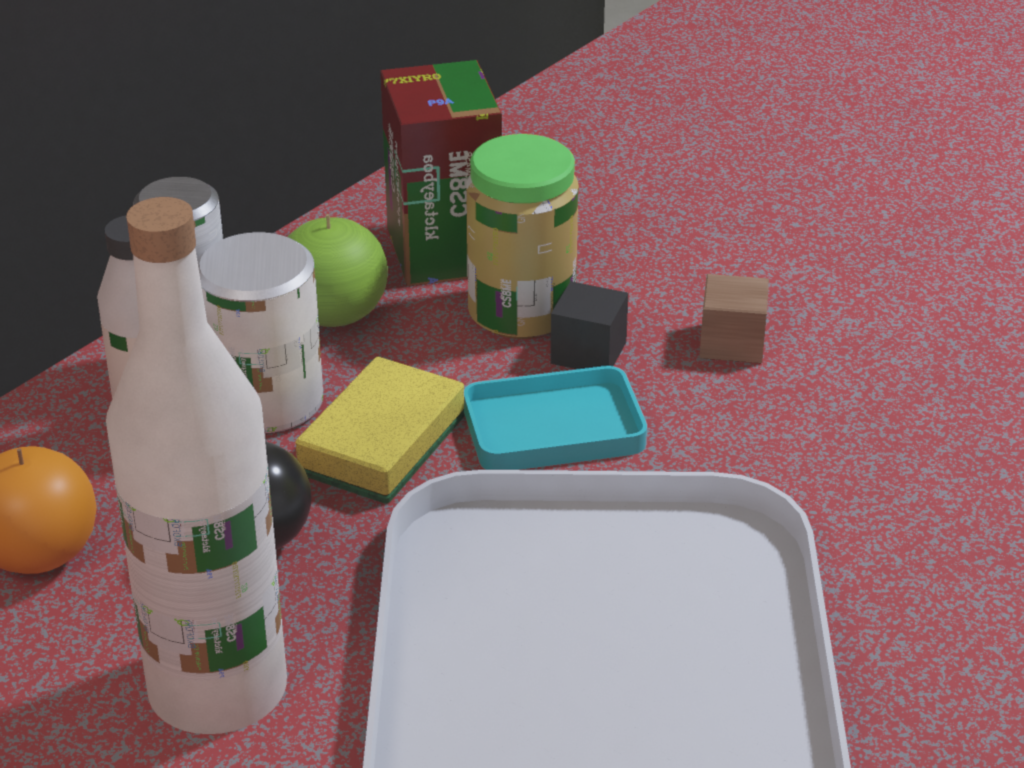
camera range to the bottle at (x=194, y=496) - 3.2 feet.
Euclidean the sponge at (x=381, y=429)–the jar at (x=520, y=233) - 0.5 feet.
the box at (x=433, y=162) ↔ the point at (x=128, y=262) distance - 0.8 feet.
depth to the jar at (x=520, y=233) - 4.3 feet.
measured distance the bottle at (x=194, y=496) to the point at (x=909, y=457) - 1.6 feet.
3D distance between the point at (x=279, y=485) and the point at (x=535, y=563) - 0.5 feet.
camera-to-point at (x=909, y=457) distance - 4.1 feet.
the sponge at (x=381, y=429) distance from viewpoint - 4.0 feet.
